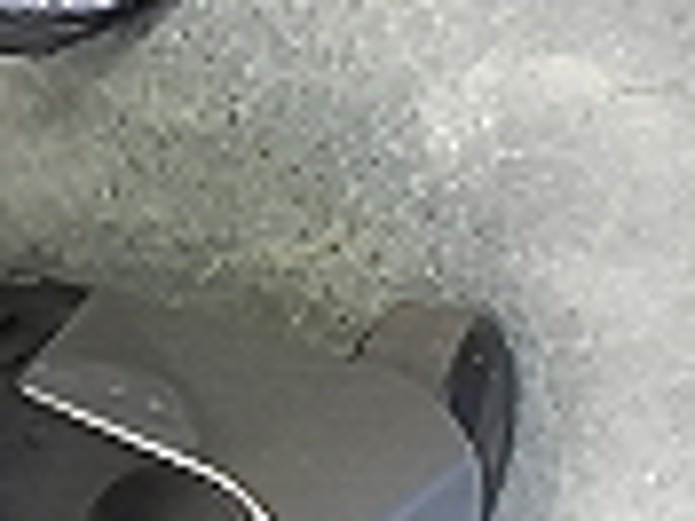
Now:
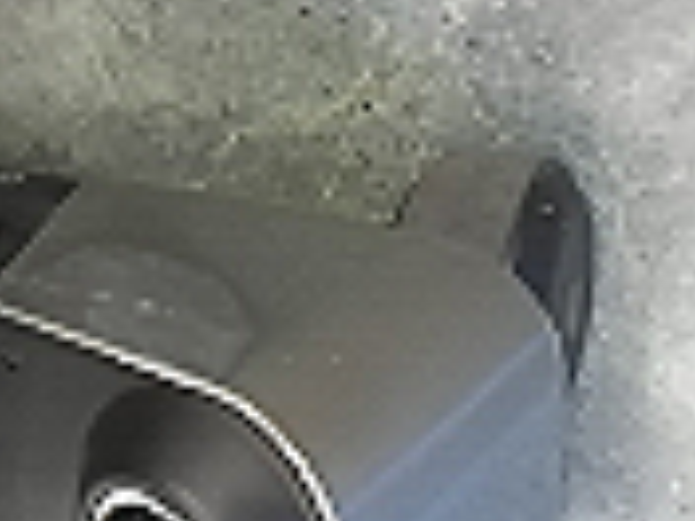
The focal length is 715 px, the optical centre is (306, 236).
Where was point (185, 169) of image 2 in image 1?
[170, 285]
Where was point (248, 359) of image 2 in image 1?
[236, 453]
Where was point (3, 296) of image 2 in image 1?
[38, 383]
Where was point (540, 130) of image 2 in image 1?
[478, 290]
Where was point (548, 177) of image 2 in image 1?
[481, 332]
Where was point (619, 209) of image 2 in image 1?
[539, 363]
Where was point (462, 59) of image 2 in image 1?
[418, 224]
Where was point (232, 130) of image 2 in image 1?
[217, 256]
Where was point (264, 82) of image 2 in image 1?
[250, 220]
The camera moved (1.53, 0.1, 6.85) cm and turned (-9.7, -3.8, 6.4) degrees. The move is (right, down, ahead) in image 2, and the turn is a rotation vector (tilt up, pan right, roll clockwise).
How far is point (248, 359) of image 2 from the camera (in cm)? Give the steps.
In image 1: (236, 453)
Lens distortion: small
With the camera's turn undone = (236, 453) rotated by (9.7, 3.8, -6.4) degrees = (302, 329)
Parallax in x = 302 - 248 = 54 px
Pixels from centre = 302 - 306 = -4 px
Depth = (focal length × move right - pixels from centre × move ahead) / parallax = (715 × 1.53 - (-4) × 6.85) / 54 = (1093.95 - (-27.4)) / 54 = 1121.35 / 54 = 20.8 cm
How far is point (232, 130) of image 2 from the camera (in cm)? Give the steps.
In image 1: (217, 256)
Lens distortion: small
With the camera's turn undone = (217, 256) rotated by (9.7, 3.8, -6.4) degrees = (260, 142)
Parallax in x = 260 - 232 = 28 px
Pixels from centre = 260 - 306 = -46 px
Depth = (focal length × move right - pixels from centre × move ahead) / parallax = (715 × 1.53 - (-46) × 6.85) / 28 = (1093.95 - (-315.1)) / 28 = 1409.05 / 28 = 50.3 cm
